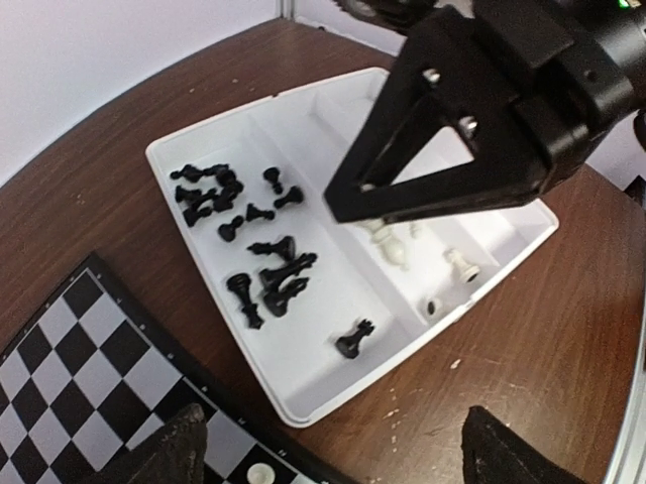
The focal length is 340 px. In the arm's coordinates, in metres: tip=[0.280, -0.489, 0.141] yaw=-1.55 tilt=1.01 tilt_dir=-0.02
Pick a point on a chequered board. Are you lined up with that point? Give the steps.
Chequered board: pixel (95, 377)
Going straight down, the gripper lands at: (322, 440)
Offset right in the picture ≈ -0.161 m
Offset up in the picture ≈ 0.021 m
Picture right, in the arm's axes = (cos(yaw), sin(yaw)) = (cos(-1.55), sin(-1.55)) = (0.021, -1.000)
Picture up, in the arm's axes = (-sin(yaw), cos(yaw)) = (1.000, 0.021)
Move = offset right × picture right + offset up × picture up = -0.161 × (0.021, -1.000) + 0.021 × (1.000, 0.021) = (0.018, 0.161) m
Goal = tip + move = (0.280, -0.489) + (0.018, 0.161) = (0.298, -0.328) m
Length of the move = √(0.018² + 0.161²) = 0.162 m
Lined up (within 0.02 m)? 0.162 ≥ 0.02, so no
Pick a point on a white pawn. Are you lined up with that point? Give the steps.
White pawn: pixel (467, 269)
Going straight down, the gripper lands at: (322, 440)
Offset right in the picture ≈ 0.111 m
Offset up in the picture ≈ 0.124 m
Picture right, in the arm's axes = (cos(yaw), sin(yaw)) = (cos(-1.55), sin(-1.55)) = (0.021, -1.000)
Picture up, in the arm's axes = (-sin(yaw), cos(yaw)) = (1.000, 0.021)
Move = offset right × picture right + offset up × picture up = 0.111 × (0.021, -1.000) + 0.124 × (1.000, 0.021) = (0.126, -0.108) m
Goal = tip + move = (0.280, -0.489) + (0.126, -0.108) = (0.406, -0.597) m
Length of the move = √(0.126² + (-0.108)²) = 0.166 m
Lined up (within 0.02 m)? 0.166 ≥ 0.02, so no
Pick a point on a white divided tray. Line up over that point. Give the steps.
White divided tray: pixel (301, 130)
Going straight down, the gripper lands at: (322, 440)
Offset right in the picture ≈ -0.031 m
Offset up in the picture ≈ 0.291 m
Picture right, in the arm's axes = (cos(yaw), sin(yaw)) = (cos(-1.55), sin(-1.55)) = (0.021, -1.000)
Picture up, in the arm's axes = (-sin(yaw), cos(yaw)) = (1.000, 0.021)
Move = offset right × picture right + offset up × picture up = -0.031 × (0.021, -1.000) + 0.291 × (1.000, 0.021) = (0.290, 0.037) m
Goal = tip + move = (0.280, -0.489) + (0.290, 0.037) = (0.570, -0.452) m
Length of the move = √(0.290² + 0.037²) = 0.292 m
Lined up before moving (within 0.02 m)? 0.292 ≥ 0.02, so no
